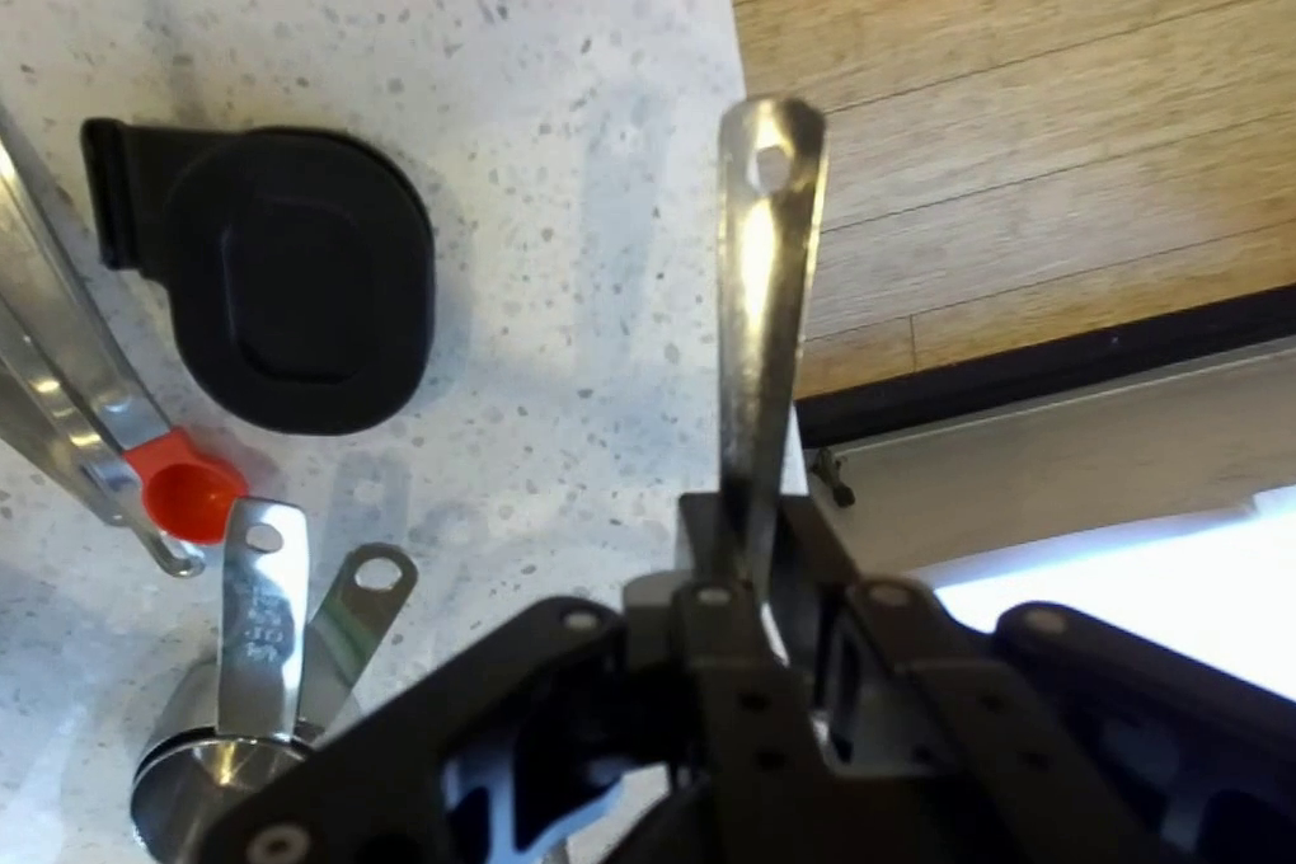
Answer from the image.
depth of the black disc
A. 18.8 cm
B. 9.6 cm
A
What width must the gripper clear to close on the black disc?
A. 5.8 cm
B. 2.9 cm
A
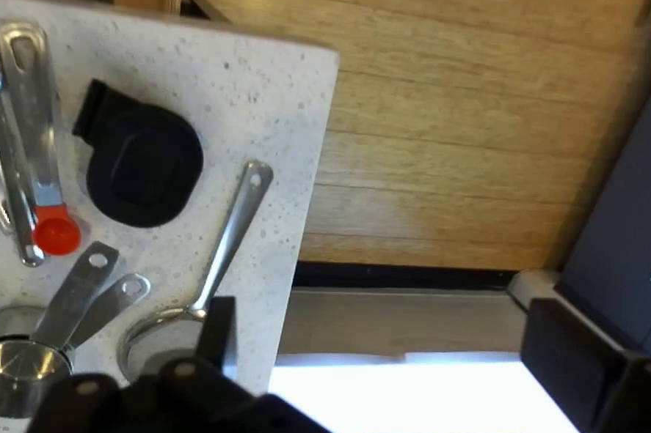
depth of the black lid
A. 27.3 cm
B. 13.9 cm
A
What width must the gripper clear to close on the black lid?
A. 5.8 cm
B. 1.1 cm
C. 1.9 cm
D. 3.3 cm
A
